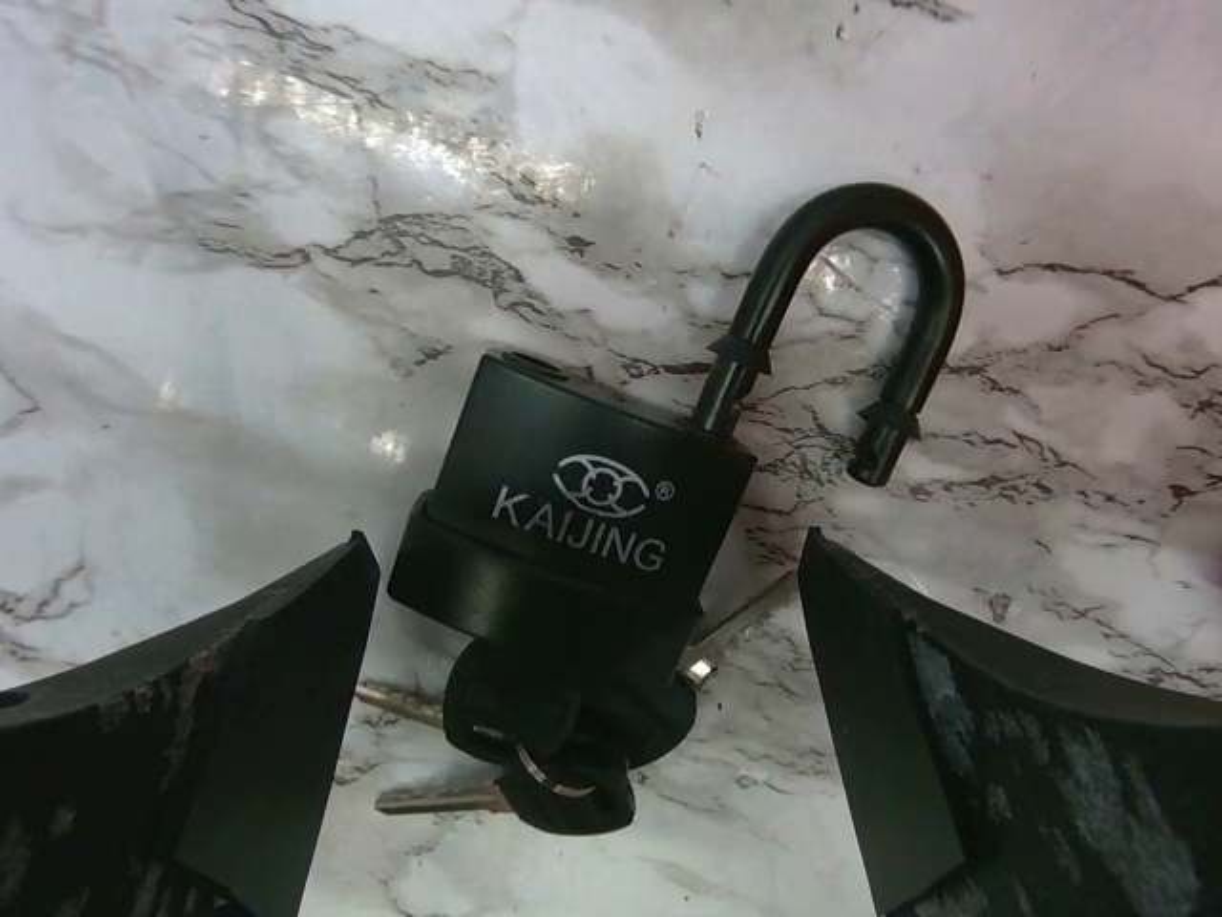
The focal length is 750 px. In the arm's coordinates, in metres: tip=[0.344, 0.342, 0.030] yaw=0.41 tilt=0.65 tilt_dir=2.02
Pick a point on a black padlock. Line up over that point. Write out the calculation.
Black padlock: pixel (562, 543)
Going straight down, the gripper lands at: (585, 561)
Error right in the picture ≈ -0.002 m
Error up in the picture ≈ 0.010 m
Picture right, in the arm's axes = (cos(yaw), sin(yaw)) = (cos(0.41), sin(0.41)) = (0.917, 0.399)
Picture up, in the arm's axes = (-sin(yaw), cos(yaw)) = (-0.399, 0.917)
Move = error right × picture right + error up × picture up = -0.002 × (0.917, 0.399) + 0.010 × (-0.399, 0.917) = (-0.006, 0.008) m
Goal = tip + move = (0.344, 0.342) + (-0.006, 0.008) = (0.338, 0.350) m
Distance to move = √((-0.006)² + 0.008²) = 0.010 m
Already lined up (within 0.02 m)? 0.010 < 0.02, so yes
